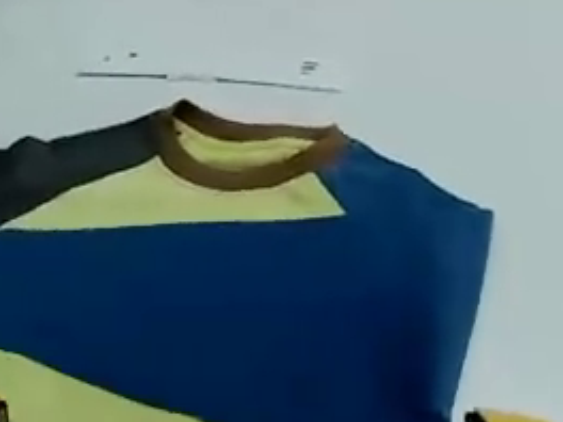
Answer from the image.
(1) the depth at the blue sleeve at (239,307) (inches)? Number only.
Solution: 8.9
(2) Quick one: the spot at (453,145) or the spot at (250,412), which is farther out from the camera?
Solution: spot at (453,145)
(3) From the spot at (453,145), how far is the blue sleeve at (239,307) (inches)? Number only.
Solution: 7.5
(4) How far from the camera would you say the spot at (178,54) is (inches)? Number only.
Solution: 17.8
